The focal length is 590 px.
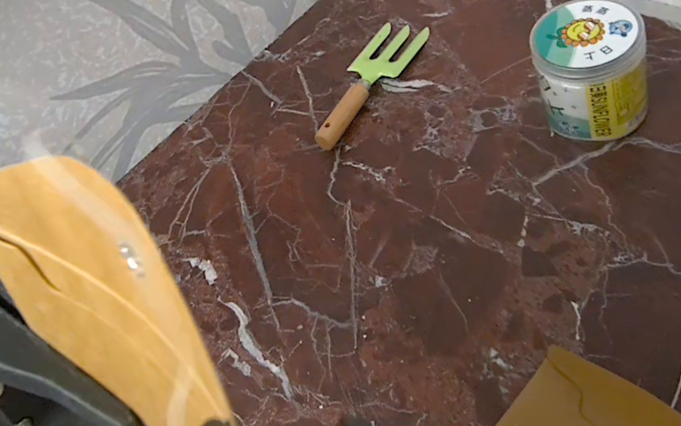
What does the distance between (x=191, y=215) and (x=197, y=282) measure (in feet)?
0.280

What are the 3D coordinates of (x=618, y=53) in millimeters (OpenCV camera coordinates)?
(213, -118, 470)

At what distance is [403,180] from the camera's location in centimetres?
59.0

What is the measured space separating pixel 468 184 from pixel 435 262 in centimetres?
7.9

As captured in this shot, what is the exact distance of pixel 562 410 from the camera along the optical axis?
438 millimetres

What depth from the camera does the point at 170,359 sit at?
145mm

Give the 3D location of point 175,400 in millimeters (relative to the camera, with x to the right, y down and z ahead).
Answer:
(-43, 43, 157)

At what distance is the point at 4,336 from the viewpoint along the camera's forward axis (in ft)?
0.663

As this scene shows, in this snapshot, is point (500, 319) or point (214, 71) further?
point (214, 71)

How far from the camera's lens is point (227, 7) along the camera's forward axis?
2.611 ft

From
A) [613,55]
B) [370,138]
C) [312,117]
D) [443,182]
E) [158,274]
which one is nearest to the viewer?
[158,274]

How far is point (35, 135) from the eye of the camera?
72.1 cm

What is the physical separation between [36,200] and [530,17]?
615 millimetres

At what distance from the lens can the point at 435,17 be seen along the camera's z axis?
70.1 cm

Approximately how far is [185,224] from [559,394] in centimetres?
40.0

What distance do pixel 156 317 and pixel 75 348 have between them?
2.61 inches

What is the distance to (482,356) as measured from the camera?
0.478 metres

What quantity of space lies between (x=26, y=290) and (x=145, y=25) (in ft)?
2.109

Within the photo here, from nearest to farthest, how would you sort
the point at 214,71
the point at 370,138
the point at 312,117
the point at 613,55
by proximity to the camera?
the point at 613,55
the point at 370,138
the point at 312,117
the point at 214,71

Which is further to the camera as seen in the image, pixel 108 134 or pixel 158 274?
pixel 108 134

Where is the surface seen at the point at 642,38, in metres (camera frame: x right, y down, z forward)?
(0.234, -0.130, 0.474)

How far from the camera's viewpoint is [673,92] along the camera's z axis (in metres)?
0.538

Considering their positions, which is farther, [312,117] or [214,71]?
[214,71]
